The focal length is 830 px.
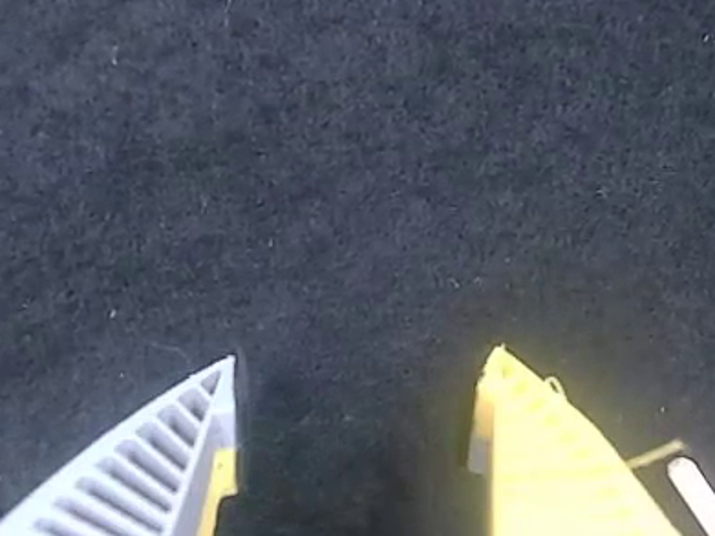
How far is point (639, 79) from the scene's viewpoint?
0.17 m

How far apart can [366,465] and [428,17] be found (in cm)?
8.3

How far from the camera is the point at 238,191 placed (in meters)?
0.14

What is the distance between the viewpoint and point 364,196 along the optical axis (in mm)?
150

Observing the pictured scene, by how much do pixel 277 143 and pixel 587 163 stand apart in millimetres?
63

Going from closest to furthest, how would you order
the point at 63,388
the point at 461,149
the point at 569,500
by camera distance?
the point at 569,500 < the point at 63,388 < the point at 461,149

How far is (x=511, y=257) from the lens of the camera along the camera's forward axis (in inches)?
6.27

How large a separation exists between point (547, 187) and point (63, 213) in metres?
0.09

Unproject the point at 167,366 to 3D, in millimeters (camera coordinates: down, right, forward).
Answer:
(16, -32, 138)

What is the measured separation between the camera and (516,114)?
16.1 cm

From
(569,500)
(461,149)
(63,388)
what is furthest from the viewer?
(461,149)

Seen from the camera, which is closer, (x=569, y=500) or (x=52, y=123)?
(x=569, y=500)

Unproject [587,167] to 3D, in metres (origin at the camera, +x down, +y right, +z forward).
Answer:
(-0.020, 0.045, 0.166)

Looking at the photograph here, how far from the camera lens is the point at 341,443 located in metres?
0.15

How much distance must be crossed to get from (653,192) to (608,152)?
13mm

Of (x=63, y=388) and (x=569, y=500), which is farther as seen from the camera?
(x=63, y=388)

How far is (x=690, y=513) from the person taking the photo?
16.8 cm

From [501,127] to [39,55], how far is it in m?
0.08

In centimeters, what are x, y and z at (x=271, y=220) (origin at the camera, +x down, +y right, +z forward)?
(-0.8, -1.5, 14.4)

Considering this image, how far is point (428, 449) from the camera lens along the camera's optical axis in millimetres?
152

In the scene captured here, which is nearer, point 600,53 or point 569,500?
point 569,500

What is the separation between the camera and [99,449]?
0.10 metres
